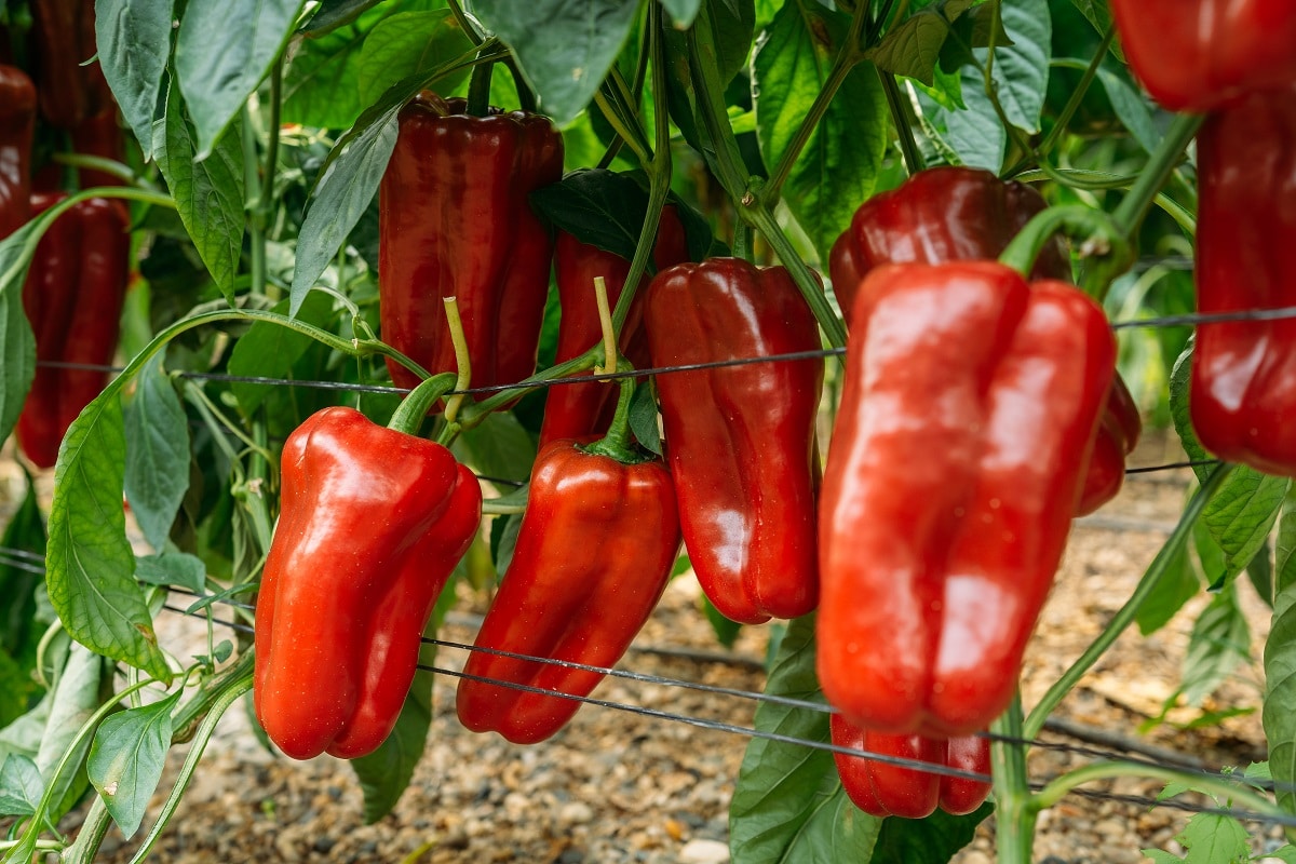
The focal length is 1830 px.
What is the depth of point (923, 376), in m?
0.565
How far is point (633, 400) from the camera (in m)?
0.767
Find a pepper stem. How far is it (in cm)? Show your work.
Location: (459, 358)
Endpoints: (453, 297), (454, 421)
Apparent size = sqrt((454 - 453)^2 + (421 - 297)^2) = 124 px
Real size: about 5.1 cm
Distance from the camera = focal length * real size / apparent size = 1830 * 5.1 / 124 = 75.3 cm
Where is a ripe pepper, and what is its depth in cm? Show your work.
Location: (950, 487)
Endpoints: (900, 732), (1000, 266)
Apparent size = sqrt((1000 - 900)^2 + (732 - 266)^2) = 477 px
Real size: about 14.9 cm
Distance from the camera = focal length * real size / apparent size = 1830 * 14.9 / 477 = 57.2 cm
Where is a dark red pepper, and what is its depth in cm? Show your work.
Location: (740, 432)
Endpoints: (719, 258), (766, 618)
Apparent size = sqrt((766 - 719)^2 + (618 - 258)^2) = 363 px
Real size: about 14.3 cm
Distance from the camera = focal length * real size / apparent size = 1830 * 14.3 / 363 = 72.1 cm
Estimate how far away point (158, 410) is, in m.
0.901
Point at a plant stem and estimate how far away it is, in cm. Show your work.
Location: (1129, 605)
Endpoints: (1028, 738), (1230, 466)
Apparent size = sqrt((1230 - 1028)^2 + (738 - 466)^2) = 339 px
Real size: about 11.5 cm
Distance from the camera = focal length * real size / apparent size = 1830 * 11.5 / 339 = 62.1 cm
